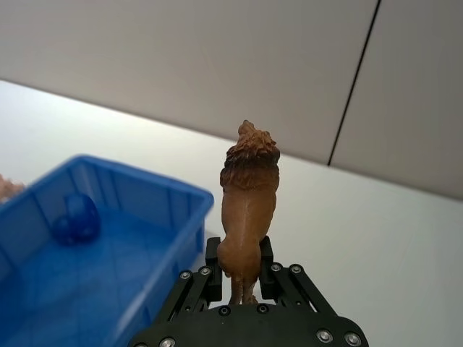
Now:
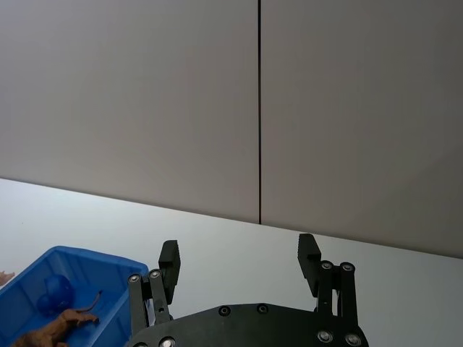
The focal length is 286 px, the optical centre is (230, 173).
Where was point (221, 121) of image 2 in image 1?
[319, 17]
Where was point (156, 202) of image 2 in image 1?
[199, 128]
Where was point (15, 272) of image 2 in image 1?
[25, 183]
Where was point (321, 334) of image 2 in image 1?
on the gripper
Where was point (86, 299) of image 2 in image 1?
[118, 230]
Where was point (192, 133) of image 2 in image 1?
[270, 34]
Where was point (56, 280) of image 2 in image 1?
[80, 200]
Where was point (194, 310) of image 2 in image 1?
hidden
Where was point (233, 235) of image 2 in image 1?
[300, 178]
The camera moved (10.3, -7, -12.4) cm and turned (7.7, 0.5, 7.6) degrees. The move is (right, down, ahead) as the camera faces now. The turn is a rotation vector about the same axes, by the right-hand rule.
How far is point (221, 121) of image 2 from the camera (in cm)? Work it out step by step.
In image 1: (319, 17)
Lens distortion: small
With the camera's turn undone = (319, 17) rotated by (-7.7, -0.5, -7.6) degrees = (293, 55)
Parallax in x = 293 − 221 = 72 px
Pixels from centre = 293 − 230 = 63 px
Depth = (focal length × move right − pixels from centre × move ahead) / parallax = (286 × 10.3 − 63 × (-12.4)) / 72 = (2945.8 − (-781.2)) / 72 = 3727 / 72 = 51.8 cm
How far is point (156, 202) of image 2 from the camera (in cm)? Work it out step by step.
In image 1: (199, 128)
Lens distortion: small
With the camera's turn undone = (199, 128) rotated by (-7.7, -0.5, -7.6) degrees = (194, 171)
Parallax in x = 194 − 156 = 38 px
Pixels from centre = 194 − 230 = -36 px
Depth = (focal length × move right − pixels from centre × move ahead) / parallax = (286 × 10.3 − (-36) × (-12.4)) / 38 = (2945.8 − 446.4) / 38 = 2499.4 / 38 = 65.8 cm
